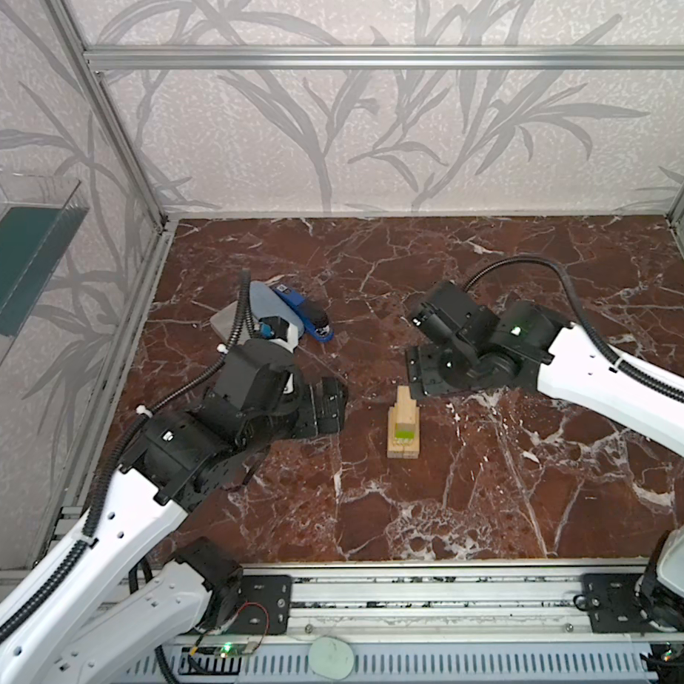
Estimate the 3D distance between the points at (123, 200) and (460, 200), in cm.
73.5
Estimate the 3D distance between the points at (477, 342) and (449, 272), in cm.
56.3
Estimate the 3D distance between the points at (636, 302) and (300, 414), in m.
0.756
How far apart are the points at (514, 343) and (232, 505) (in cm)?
56.8
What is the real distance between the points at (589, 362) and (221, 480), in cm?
36.2
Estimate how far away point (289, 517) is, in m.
0.831
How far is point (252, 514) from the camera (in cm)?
83.6
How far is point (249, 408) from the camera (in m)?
0.544
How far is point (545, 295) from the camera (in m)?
1.104
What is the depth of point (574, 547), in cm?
80.6
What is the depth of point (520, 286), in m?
1.118
